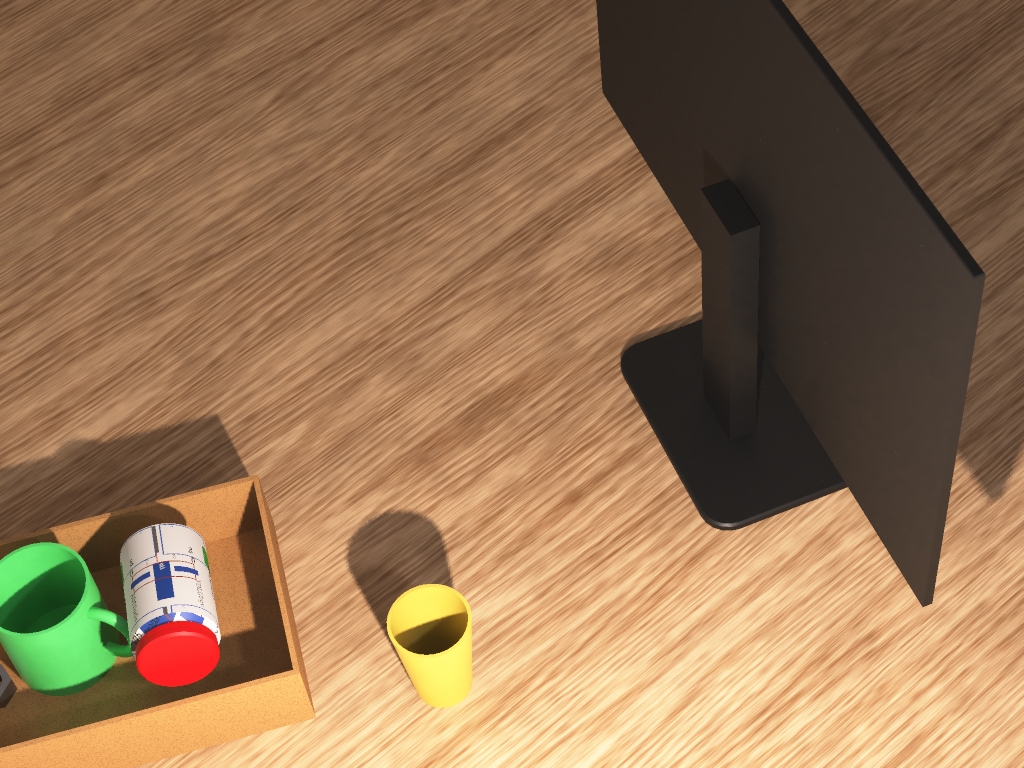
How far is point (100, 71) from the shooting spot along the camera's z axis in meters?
2.082

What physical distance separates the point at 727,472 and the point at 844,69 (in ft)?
1.723

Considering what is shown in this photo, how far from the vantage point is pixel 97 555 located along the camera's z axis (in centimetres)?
166.7

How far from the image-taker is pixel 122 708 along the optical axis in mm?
1600

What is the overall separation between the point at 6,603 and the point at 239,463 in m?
0.249

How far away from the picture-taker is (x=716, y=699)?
1.560 meters

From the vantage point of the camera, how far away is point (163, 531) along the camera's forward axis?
62.15 inches

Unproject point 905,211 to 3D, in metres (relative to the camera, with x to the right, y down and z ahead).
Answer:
(0.246, -0.108, 1.210)

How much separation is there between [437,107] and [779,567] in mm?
653

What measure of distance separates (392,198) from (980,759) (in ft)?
2.628

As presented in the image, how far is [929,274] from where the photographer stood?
3.966 feet

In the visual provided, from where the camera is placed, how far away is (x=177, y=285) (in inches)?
74.19

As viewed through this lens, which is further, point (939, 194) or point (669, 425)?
point (939, 194)

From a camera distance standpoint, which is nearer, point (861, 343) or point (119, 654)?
point (861, 343)

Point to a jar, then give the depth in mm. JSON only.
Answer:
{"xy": [170, 604], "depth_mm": 1521}

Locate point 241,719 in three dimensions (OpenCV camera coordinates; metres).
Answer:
(-0.218, 0.270, 1.554)

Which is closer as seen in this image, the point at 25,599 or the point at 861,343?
the point at 861,343

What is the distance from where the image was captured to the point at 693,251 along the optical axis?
1853 mm

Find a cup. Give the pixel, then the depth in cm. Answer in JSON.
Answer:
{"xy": [430, 632], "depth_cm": 157.4}
